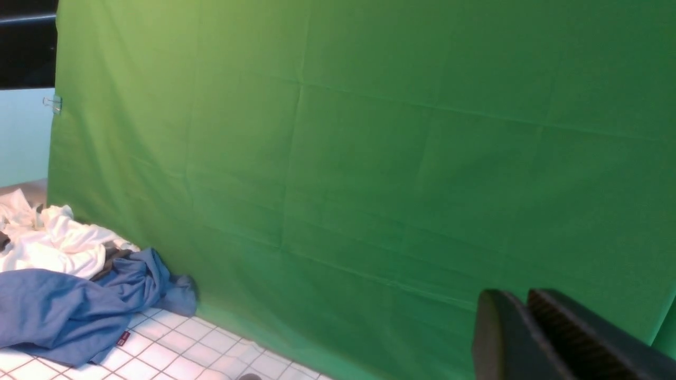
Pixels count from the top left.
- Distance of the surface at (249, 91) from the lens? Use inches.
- 27.5 in
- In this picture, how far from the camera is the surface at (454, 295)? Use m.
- 0.641 m
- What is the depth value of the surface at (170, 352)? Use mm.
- 690 mm
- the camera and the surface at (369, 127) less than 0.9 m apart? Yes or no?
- Yes
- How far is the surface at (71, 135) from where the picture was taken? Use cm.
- 86.2 cm
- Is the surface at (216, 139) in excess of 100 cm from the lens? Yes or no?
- No
